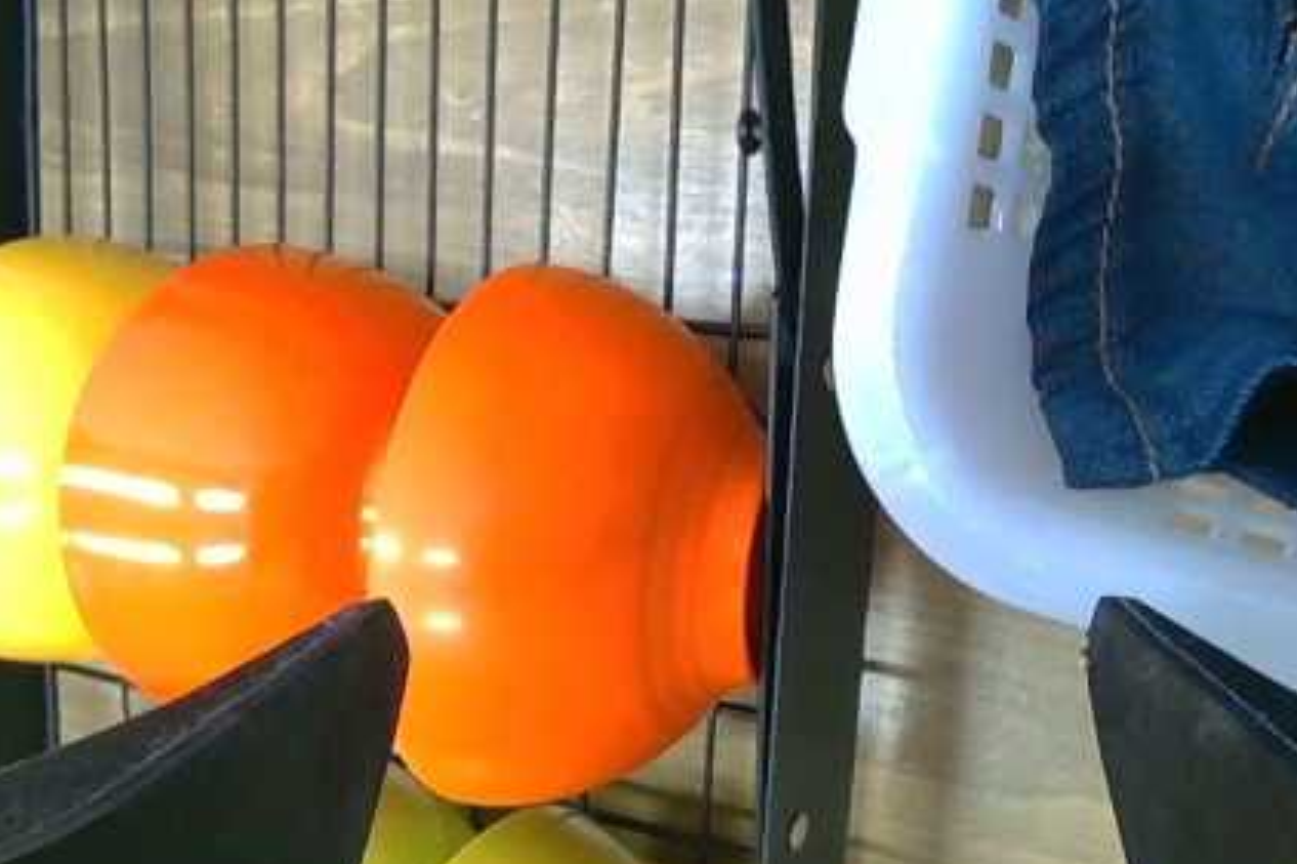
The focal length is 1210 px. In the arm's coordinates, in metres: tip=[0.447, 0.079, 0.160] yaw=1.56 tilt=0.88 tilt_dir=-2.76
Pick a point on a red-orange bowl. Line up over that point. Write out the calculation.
Red-orange bowl: pixel (567, 527)
Where the gripper would land: (1020, 508)
Error right in the image ≈ -0.054 m
Error up in the image ≈ 0.006 m
Image right, in the arm's axes = (cos(yaw), sin(yaw)) = (cos(1.56), sin(1.56)) = (0.011, 1.000)
Image up, in the arm's axes = (-sin(yaw), cos(yaw)) = (-1.000, 0.011)
Move = error right × image right + error up × image up = -0.054 × (0.011, 1.000) + 0.006 × (-1.000, 0.011) = (-0.007, -0.054) m
Target = tip + move = (0.447, 0.079) + (-0.007, -0.054) = (0.440, 0.025) m
Distance to move = √((-0.007)² + (-0.054)²) = 0.054 m
Lined up already (within 0.02 m)? 0.054 ≥ 0.02, so no
